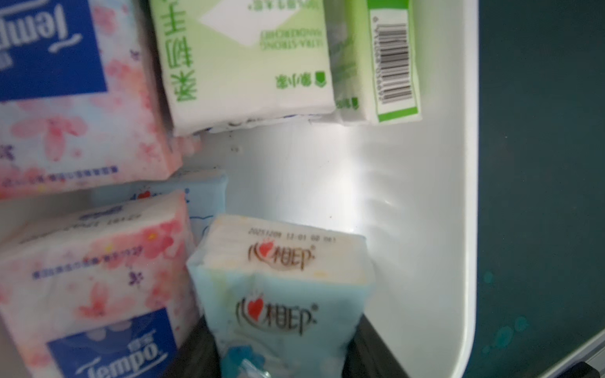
The actual distance between the light blue tissue packet @ 278,302 and pixel 486,163 is close to seventeen centimetres.
From the viewpoint of this photo, the light blue tissue packet @ 278,302 is seven centimetres away.
The real-world distance between pixel 30,131 and pixel 211,344 is approximately seven centimetres.
As far as I can tell, pixel 349,275 is seven centimetres from the camera.
